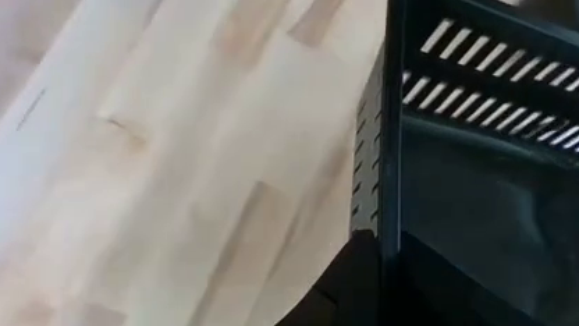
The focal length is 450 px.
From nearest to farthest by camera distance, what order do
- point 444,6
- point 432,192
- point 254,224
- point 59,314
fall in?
point 444,6 → point 432,192 → point 59,314 → point 254,224

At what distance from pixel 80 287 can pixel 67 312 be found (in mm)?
18

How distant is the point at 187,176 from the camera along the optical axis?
37.1cm

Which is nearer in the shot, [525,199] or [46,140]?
[525,199]

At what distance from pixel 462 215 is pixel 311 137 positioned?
25.0 centimetres

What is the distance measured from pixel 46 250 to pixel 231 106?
0.17 meters

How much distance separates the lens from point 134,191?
358 mm

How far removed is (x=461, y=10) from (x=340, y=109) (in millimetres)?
288

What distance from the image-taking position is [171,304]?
357mm

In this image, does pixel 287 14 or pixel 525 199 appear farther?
pixel 287 14

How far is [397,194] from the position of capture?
0.10m

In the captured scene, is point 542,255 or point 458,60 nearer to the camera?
point 458,60

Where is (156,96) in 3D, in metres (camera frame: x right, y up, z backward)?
(-0.101, 0.051, -0.371)

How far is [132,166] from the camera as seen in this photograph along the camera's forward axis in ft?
1.18

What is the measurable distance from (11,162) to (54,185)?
30 mm

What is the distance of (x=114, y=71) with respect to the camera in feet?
1.19

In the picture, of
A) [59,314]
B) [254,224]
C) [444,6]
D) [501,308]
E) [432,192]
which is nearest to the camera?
[501,308]

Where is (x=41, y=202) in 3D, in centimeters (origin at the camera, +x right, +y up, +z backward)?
(-17.0, -2.8, -33.8)

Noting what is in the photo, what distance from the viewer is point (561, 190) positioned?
0.604ft

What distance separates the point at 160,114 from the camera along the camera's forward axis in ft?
1.21

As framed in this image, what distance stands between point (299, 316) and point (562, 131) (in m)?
0.16

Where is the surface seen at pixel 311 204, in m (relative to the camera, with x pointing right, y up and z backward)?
(0.020, -0.036, -0.402)

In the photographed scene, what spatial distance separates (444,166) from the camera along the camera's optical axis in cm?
17.0
